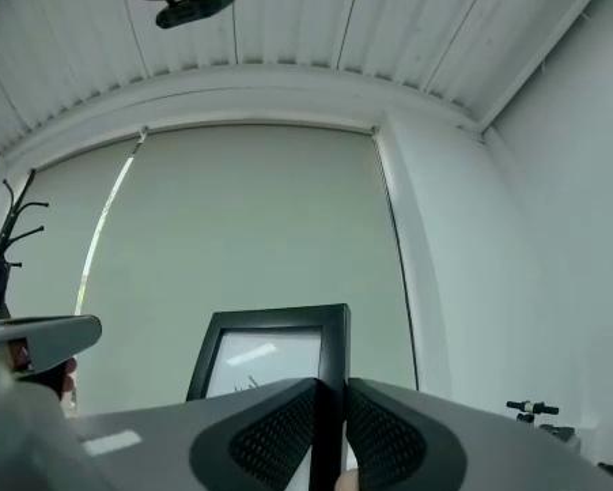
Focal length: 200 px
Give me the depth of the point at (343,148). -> about 1289 mm
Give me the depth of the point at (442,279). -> about 714 mm
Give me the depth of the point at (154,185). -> about 1072 mm
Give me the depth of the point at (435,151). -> about 1086 mm
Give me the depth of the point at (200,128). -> about 1308 mm
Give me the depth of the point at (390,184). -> about 1148 mm
